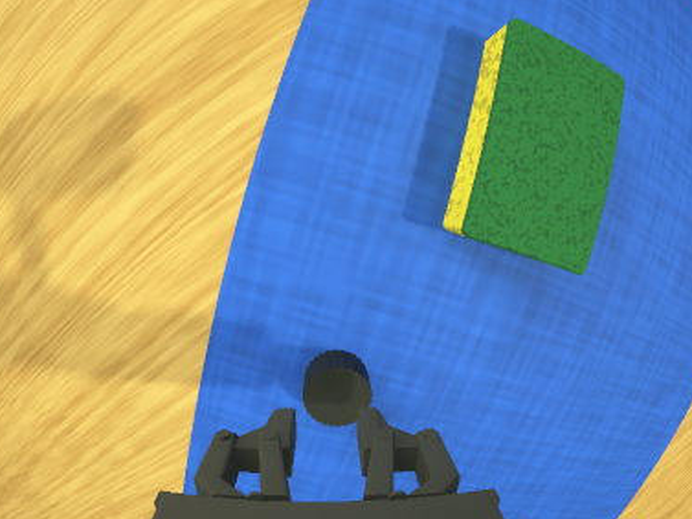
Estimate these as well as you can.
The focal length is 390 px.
**In the gripper frame, how far must I translate up or down so I'm aligned with the sponge near 536,149, in cm? Roughly is fine.**
up 10 centimetres

**my fingertips and the cap near 336,387, less than 1 centimetre apart?**
no

**How far left or right, up or down, and forward or back must the fingertips move to reach the spot at pixel 79,503, in cm? Roughly is fine.**
left 18 centimetres; down 12 centimetres; forward 5 centimetres

**For a straight-on approach to the spot at pixel 525,485, what lateral and vertical repositioning does the gripper need first, in cm? Roughly is fine.**
right 13 centimetres; down 9 centimetres

**Where does the sponge near 536,149 sit, left or right, with respect to the gripper?**
right

**How far does the arm still need to advance before the fingertips are even with the spot at pixel 525,485, in cm? Roughly is fine.**
~4 centimetres

